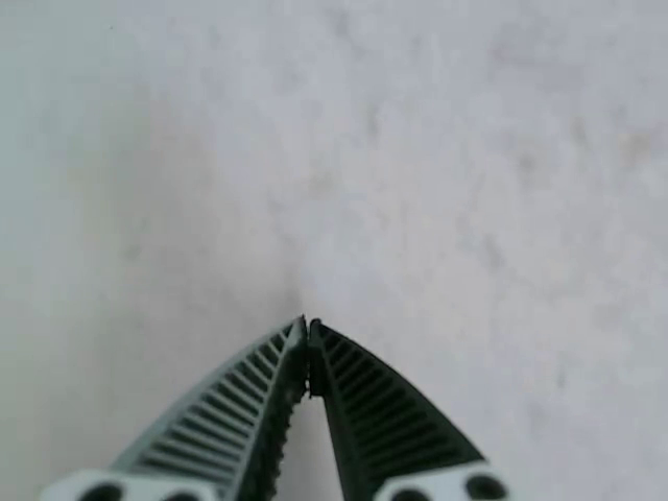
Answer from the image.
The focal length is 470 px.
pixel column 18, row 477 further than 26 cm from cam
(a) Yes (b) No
(b)
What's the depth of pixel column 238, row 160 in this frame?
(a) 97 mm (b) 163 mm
(b)
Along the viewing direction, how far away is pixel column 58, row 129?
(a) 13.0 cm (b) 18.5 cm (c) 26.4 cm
(b)
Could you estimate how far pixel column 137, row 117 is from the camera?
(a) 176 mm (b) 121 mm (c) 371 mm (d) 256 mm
(a)
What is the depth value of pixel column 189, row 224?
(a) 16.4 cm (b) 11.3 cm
(a)
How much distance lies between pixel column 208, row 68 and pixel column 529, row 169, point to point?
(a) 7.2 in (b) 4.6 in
(b)
